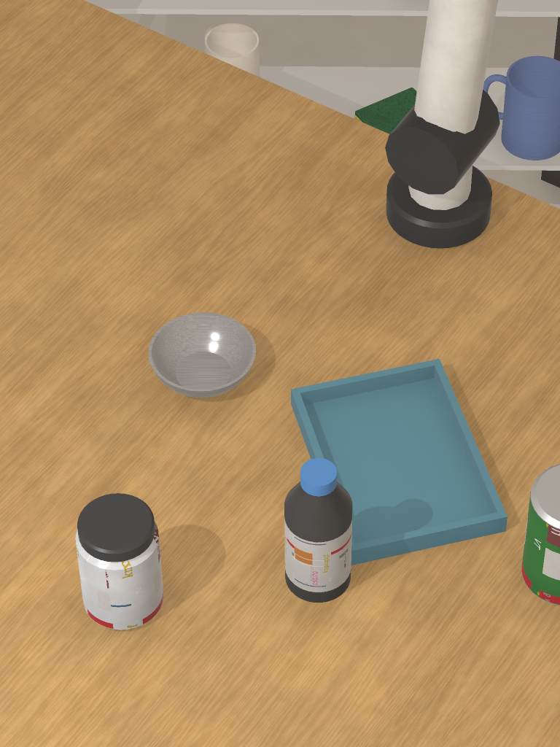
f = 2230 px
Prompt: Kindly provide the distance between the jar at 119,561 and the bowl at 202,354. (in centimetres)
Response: Approximately 33cm

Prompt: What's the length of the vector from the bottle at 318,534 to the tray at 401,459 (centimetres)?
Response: Approximately 20cm

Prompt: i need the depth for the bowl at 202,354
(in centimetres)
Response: Approximately 210cm

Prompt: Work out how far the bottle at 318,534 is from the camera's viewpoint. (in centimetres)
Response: Approximately 184cm

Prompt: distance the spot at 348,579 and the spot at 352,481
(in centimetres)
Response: Approximately 11cm

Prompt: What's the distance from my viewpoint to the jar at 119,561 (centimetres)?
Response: Approximately 182cm

